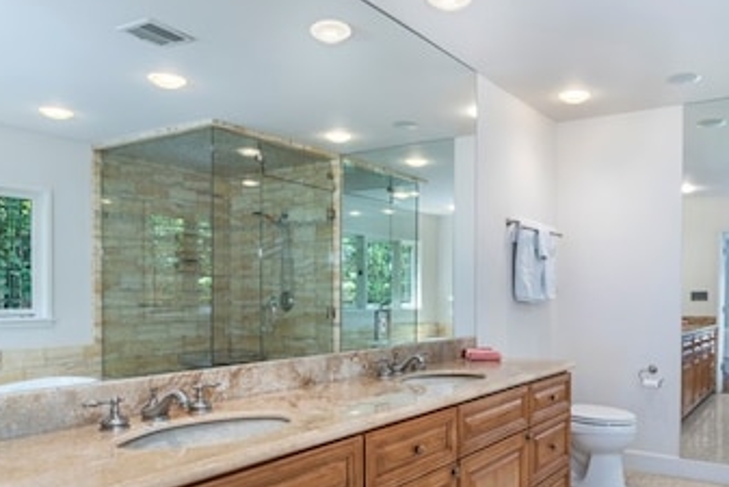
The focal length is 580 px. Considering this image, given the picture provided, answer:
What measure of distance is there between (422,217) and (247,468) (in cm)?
193

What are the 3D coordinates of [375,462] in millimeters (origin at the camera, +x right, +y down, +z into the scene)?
(38, 623, 1617)

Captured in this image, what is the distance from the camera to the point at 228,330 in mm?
2069

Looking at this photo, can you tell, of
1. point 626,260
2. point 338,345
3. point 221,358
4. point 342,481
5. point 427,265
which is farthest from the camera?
point 626,260

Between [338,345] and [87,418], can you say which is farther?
[338,345]

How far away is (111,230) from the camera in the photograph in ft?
5.83

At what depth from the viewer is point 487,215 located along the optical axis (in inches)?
131

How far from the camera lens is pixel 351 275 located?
8.62 feet

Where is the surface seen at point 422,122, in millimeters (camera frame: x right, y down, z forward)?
(326, -615, 3074)

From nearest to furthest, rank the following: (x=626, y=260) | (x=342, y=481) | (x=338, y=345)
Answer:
(x=342, y=481)
(x=338, y=345)
(x=626, y=260)

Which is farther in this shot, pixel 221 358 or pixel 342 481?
pixel 221 358

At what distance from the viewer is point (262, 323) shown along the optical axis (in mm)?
2194

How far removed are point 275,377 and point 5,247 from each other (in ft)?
3.07

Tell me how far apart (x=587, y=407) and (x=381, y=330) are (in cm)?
155

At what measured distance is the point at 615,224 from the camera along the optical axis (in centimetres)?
384

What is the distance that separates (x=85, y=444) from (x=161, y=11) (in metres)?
1.32

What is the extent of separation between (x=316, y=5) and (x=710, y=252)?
5.65 m

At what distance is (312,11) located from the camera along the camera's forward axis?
2.45 meters

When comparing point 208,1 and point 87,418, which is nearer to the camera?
point 87,418

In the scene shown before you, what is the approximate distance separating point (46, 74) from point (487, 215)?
2231mm

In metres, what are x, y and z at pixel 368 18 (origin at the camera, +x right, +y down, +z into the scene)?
(0.04, -0.95, 2.63)

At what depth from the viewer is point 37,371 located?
161 centimetres

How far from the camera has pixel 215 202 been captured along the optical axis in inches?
81.4
